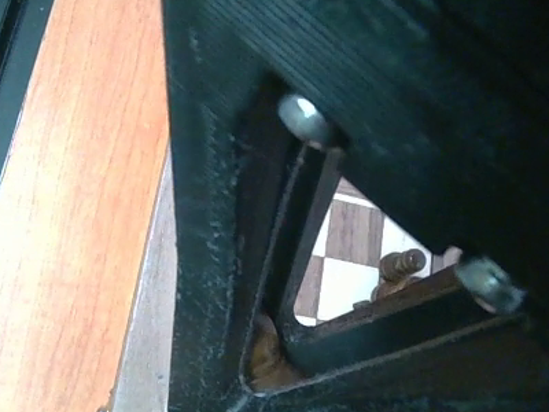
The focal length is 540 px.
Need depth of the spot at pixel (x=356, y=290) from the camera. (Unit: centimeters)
roughly 26.3 centimeters

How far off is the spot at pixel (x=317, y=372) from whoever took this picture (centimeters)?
roughly 9.3 centimeters

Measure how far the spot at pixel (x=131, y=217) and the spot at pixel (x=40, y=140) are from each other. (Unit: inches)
roughly 2.3 inches

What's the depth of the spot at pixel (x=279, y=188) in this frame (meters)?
roughly 0.064 meters

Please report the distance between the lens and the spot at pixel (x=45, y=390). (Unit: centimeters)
roughly 23.6 centimeters

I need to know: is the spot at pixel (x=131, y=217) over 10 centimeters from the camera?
yes

